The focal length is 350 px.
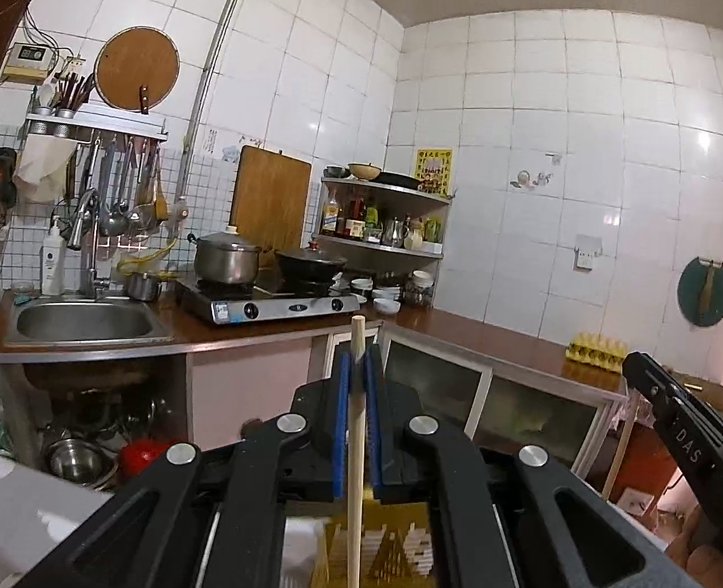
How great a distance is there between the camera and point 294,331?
4.000 feet

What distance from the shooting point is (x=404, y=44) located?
2.103 metres

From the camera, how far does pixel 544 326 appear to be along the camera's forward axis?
1.672 metres

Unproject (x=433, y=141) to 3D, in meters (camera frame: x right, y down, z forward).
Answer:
(0.457, -0.946, 2.032)

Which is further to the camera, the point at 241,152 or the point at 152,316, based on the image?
the point at 241,152

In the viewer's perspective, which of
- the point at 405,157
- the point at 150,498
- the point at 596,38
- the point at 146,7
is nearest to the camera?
the point at 150,498

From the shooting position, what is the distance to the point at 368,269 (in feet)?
7.245

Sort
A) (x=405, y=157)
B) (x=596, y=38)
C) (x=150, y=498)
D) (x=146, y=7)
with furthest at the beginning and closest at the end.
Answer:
1. (x=405, y=157)
2. (x=596, y=38)
3. (x=146, y=7)
4. (x=150, y=498)

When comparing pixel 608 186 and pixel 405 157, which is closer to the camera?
pixel 608 186

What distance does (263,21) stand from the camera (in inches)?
51.68

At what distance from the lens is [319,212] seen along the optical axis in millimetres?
1941

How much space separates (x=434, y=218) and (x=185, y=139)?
4.631ft

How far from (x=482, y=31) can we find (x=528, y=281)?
5.321 feet

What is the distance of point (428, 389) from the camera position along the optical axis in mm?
1497

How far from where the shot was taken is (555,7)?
4.504ft

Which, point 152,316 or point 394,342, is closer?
point 152,316

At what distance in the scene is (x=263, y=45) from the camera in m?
1.370

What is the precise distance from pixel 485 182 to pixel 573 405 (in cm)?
128.6

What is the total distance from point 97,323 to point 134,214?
18.61 inches

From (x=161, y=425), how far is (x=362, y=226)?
139.8 centimetres

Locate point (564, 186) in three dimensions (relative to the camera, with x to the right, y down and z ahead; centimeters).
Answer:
(106.1, -53.7, 155.8)

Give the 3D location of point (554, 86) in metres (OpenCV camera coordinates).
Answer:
(1.094, -1.134, 1.512)

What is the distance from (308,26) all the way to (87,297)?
1722 mm
